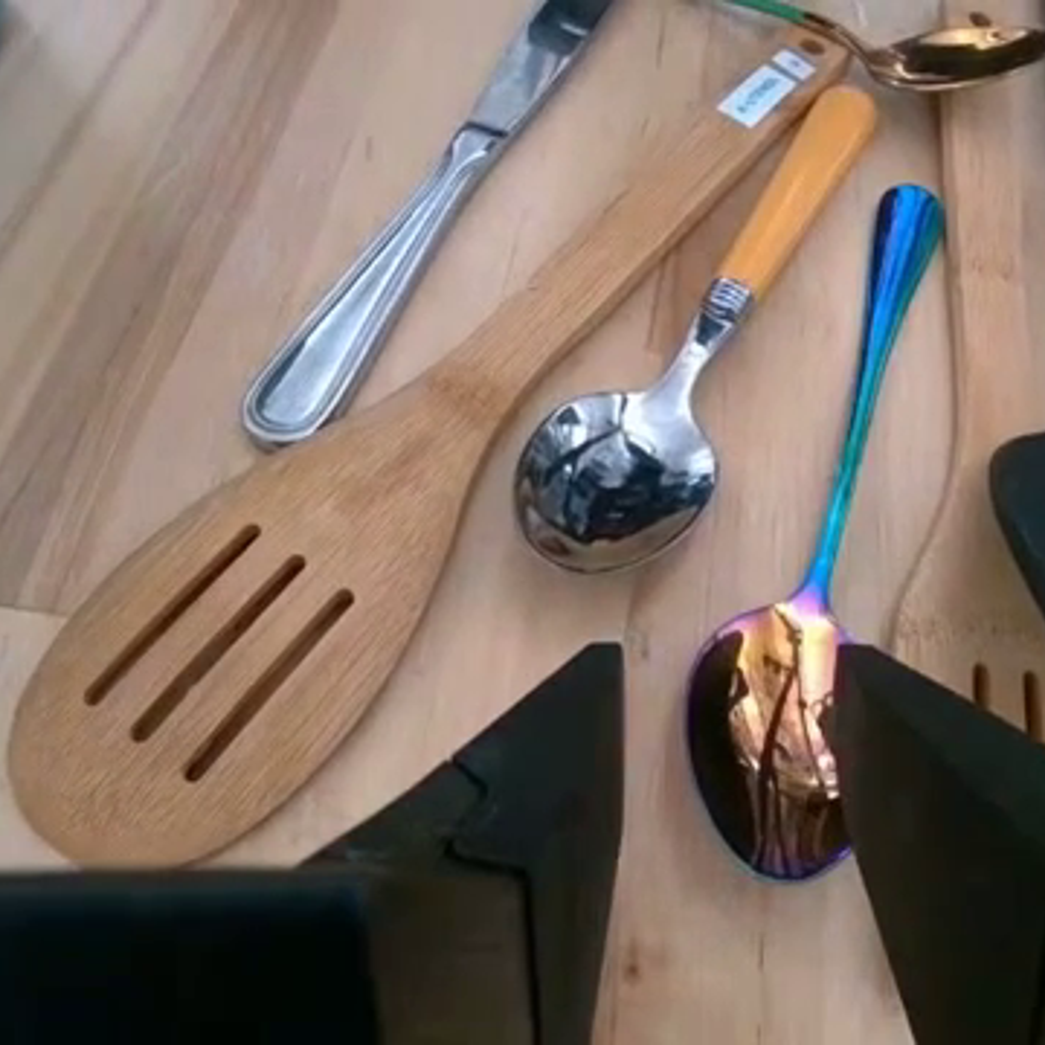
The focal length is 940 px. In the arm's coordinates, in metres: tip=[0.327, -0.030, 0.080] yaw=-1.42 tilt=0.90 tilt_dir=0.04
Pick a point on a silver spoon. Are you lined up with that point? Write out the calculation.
Silver spoon: pixel (628, 480)
Where the gripper would land if it went straight down: (642, 852)
Offset right in the picture ≈ -0.007 m
Offset up in the picture ≈ 0.069 m
Picture right, in the arm's axes = (cos(yaw), sin(yaw)) = (cos(-1.42), sin(-1.42)) = (0.150, -0.989)
Picture up, in the arm's axes = (-sin(yaw), cos(yaw)) = (0.989, 0.150)
Move = offset right × picture right + offset up × picture up = -0.007 × (0.150, -0.989) + 0.069 × (0.989, 0.150) = (0.067, 0.017) m
Target = tip + move = (0.327, -0.030) + (0.067, 0.017) = (0.394, -0.013) m
Distance to move = √(0.067² + 0.017²) = 0.069 m
Lined up (within 0.02 m)? 0.069 ≥ 0.02, so no
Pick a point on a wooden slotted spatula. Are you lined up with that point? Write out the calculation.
Wooden slotted spatula: pixel (291, 611)
Where the gripper would land if it went straight down: (642, 852)
Offset right in the picture ≈ -0.071 m
Offset up in the picture ≈ 0.040 m
Picture right, in the arm's axes = (cos(yaw), sin(yaw)) = (cos(-1.42), sin(-1.42)) = (0.150, -0.989)
Picture up, in the arm's axes = (-sin(yaw), cos(yaw)) = (0.989, 0.150)
Move = offset right × picture right + offset up × picture up = -0.071 × (0.150, -0.989) + 0.040 × (0.989, 0.150) = (0.029, 0.076) m
Target = tip + move = (0.327, -0.030) + (0.029, 0.076) = (0.356, 0.046) m
Distance to move = √(0.029² + 0.076²) = 0.081 m
Lined up (within 0.02 m)? 0.081 ≥ 0.02, so no
